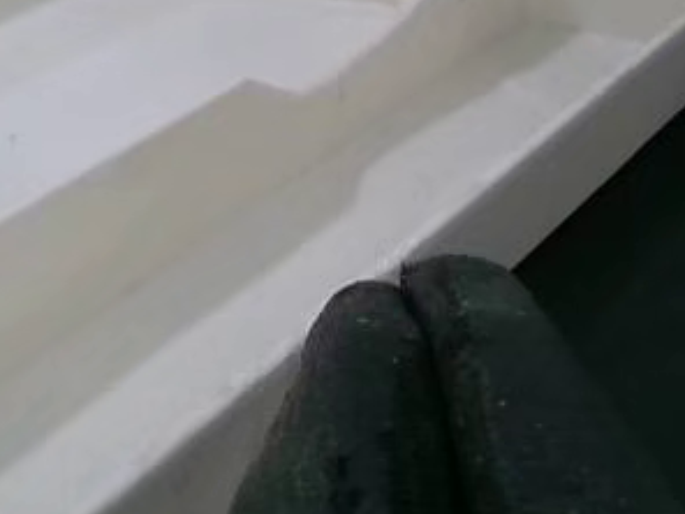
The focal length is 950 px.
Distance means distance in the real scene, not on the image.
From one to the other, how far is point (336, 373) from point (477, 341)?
12 mm

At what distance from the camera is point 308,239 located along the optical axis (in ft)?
0.558

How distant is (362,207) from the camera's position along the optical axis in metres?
0.176

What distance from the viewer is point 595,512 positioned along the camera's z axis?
61 mm

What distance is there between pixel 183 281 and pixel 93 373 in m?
0.022

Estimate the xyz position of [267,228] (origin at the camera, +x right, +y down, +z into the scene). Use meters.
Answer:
(-0.013, -0.005, 0.173)

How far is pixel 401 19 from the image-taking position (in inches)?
7.52

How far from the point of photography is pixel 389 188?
0.179 metres

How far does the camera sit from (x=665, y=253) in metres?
0.185

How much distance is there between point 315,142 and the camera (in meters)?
0.184

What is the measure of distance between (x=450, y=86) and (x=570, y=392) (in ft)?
0.464

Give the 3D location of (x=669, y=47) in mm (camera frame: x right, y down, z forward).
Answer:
(65, -41, 185)

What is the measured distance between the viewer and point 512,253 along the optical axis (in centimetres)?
16.9

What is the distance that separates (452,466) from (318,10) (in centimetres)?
17.7

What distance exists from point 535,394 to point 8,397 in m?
0.101

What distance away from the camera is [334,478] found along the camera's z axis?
0.214ft

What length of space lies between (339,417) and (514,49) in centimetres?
16.2

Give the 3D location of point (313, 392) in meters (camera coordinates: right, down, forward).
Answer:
(-0.002, 0.011, 0.075)
